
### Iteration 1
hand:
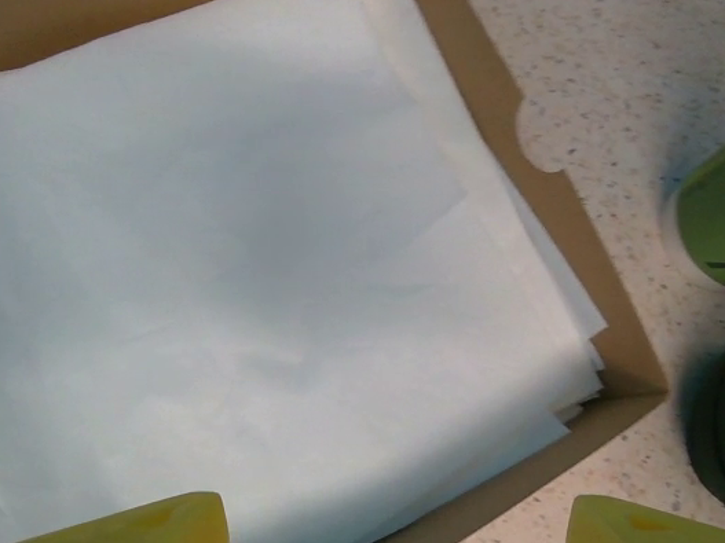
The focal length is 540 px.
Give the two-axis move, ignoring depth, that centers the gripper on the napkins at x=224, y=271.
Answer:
0.062 m to the left / 0.003 m up.

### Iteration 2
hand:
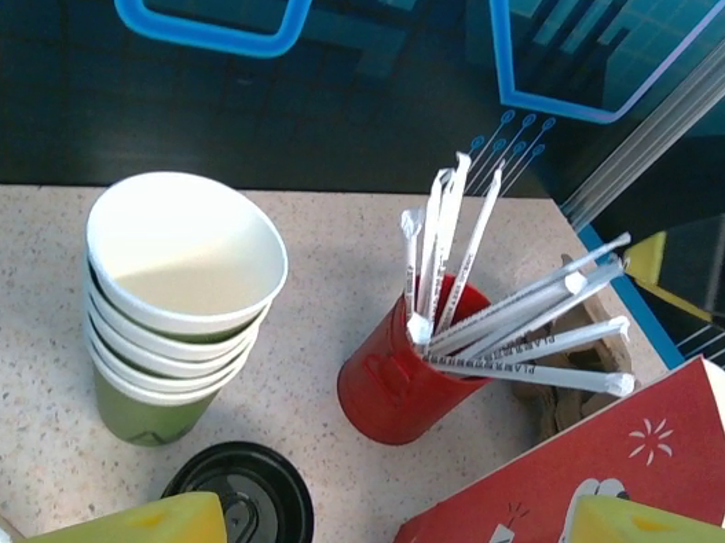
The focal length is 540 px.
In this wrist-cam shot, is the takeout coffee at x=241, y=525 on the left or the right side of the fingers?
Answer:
Left.
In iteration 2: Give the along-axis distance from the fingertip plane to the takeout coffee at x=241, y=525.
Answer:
0.159 m.
